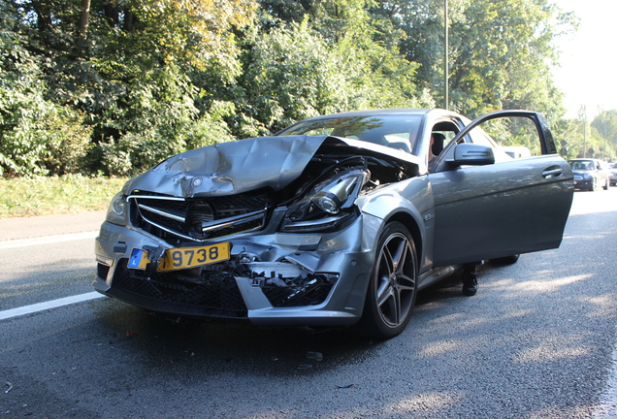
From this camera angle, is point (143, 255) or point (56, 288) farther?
point (56, 288)

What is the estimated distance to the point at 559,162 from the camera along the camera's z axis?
15.5 ft

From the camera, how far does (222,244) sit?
292 centimetres

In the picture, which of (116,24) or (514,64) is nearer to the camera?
(116,24)

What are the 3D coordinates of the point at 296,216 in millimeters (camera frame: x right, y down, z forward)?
(-69, 41, 2998)

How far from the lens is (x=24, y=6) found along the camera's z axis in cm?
1554

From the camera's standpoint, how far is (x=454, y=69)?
37875 mm

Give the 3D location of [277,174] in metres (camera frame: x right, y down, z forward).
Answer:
(-0.18, -0.21, 3.13)

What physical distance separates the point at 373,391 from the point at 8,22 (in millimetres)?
14376

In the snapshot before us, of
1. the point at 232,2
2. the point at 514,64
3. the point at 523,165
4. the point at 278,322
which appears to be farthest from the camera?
the point at 514,64

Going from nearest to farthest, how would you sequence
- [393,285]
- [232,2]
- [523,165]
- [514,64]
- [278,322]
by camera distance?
1. [278,322]
2. [393,285]
3. [523,165]
4. [232,2]
5. [514,64]

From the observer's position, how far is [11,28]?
1338 cm

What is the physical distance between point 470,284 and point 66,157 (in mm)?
12061

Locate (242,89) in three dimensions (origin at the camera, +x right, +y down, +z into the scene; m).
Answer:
(-2.37, -4.28, 18.78)

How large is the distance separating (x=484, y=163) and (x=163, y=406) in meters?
2.78

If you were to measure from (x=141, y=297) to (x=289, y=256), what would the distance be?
972 millimetres

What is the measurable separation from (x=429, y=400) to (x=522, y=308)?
1.91 meters

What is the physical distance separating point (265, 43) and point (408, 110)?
16.1 meters

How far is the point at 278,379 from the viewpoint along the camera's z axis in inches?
110

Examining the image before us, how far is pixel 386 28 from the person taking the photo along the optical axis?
3166 centimetres

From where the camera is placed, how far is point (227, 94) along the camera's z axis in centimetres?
1898

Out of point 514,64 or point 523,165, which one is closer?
point 523,165

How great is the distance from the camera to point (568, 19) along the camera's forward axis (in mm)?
39844
